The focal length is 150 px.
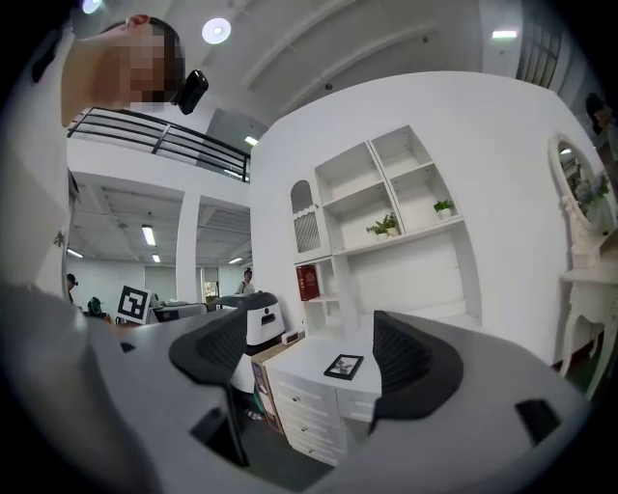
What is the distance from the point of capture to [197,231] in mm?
2768

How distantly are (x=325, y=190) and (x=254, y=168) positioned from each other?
1.822m

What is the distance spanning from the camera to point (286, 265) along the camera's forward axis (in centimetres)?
147.6

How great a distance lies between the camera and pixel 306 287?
35.44 inches

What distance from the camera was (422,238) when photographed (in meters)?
0.763

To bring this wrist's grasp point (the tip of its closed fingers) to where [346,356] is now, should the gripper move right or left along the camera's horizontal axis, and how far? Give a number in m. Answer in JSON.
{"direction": "right", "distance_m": 0.177}

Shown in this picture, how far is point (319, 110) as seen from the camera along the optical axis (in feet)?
4.650

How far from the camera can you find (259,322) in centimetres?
107.0

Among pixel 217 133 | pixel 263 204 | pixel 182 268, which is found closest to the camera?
pixel 182 268

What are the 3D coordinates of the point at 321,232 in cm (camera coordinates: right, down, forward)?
(7.9, -6.2, 87.2)

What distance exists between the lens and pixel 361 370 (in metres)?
0.428

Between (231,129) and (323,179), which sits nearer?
(323,179)

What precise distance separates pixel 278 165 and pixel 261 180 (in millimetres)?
399

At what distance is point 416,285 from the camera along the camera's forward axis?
0.757 meters

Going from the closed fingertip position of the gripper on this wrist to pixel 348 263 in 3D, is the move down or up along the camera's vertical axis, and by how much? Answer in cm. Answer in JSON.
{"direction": "down", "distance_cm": 9.6}

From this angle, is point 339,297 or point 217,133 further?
point 217,133

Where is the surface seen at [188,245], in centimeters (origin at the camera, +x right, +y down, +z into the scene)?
(-135.5, 3.7, 139.0)

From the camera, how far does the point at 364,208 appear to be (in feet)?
3.187

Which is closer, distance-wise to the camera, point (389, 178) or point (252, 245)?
point (389, 178)

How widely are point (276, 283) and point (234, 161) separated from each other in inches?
95.16

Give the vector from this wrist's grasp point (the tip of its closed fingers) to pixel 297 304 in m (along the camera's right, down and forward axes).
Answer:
(-0.088, 0.539, 1.216)

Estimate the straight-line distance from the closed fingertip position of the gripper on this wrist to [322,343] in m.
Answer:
0.821

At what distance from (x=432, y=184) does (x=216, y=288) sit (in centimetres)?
791.2

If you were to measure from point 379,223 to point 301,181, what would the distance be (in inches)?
24.08

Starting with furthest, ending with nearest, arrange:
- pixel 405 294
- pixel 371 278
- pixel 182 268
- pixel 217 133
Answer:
pixel 217 133 > pixel 182 268 > pixel 371 278 > pixel 405 294

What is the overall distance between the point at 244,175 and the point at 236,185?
496 millimetres

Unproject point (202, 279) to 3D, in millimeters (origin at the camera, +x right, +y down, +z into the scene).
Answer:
(-4854, 1706, 5748)
